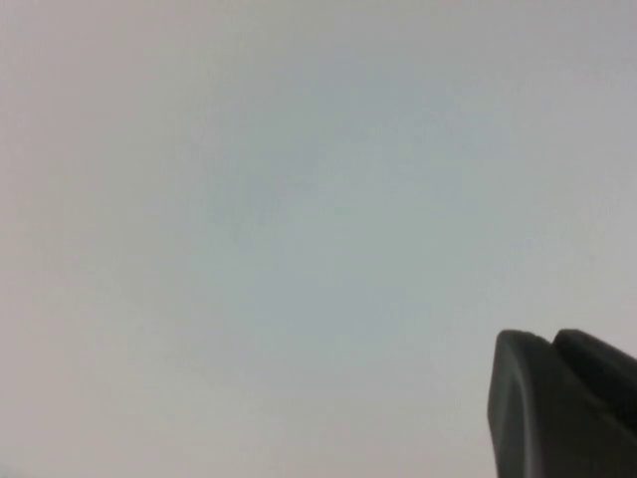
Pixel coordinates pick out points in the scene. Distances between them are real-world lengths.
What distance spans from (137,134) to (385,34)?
0.209 m

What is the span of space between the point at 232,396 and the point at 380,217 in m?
0.232

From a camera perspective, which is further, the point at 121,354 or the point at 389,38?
the point at 121,354

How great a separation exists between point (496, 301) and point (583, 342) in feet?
1.403

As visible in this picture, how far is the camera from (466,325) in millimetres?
528

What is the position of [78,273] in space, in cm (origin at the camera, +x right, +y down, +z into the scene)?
(-21.2, 2.3, 54.1)

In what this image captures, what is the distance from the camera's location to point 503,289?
51.2 cm

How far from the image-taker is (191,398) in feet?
1.922

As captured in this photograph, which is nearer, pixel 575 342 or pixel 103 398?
pixel 575 342

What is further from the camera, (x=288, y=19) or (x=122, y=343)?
(x=122, y=343)

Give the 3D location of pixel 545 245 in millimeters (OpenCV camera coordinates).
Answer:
(188, -1, 494)

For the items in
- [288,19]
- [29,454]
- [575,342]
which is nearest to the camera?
[575,342]

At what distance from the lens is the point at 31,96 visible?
0.480 metres

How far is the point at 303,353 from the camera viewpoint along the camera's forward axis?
55.5 centimetres

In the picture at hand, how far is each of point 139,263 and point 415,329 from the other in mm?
251

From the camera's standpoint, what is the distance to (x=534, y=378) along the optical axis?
88mm

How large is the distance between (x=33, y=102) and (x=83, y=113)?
0.040 m

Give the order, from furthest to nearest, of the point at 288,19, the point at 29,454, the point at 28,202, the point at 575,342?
the point at 29,454, the point at 28,202, the point at 288,19, the point at 575,342

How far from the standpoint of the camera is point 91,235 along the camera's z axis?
52.5cm

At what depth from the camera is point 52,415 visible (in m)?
0.609

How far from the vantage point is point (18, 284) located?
0.551 m

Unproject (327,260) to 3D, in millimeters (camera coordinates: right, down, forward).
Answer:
(11, 11, 515)

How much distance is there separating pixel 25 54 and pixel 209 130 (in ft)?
0.493
